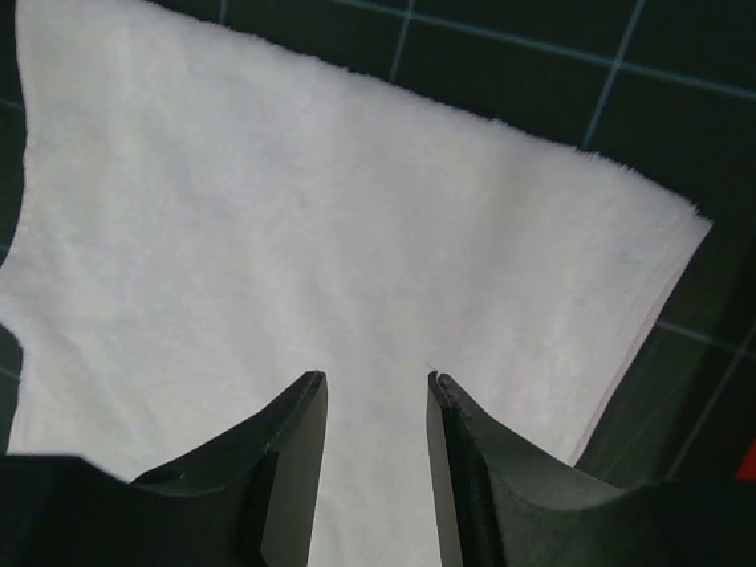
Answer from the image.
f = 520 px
The towel at (251, 215) sits 0.20 metres from the gripper's fingertips.
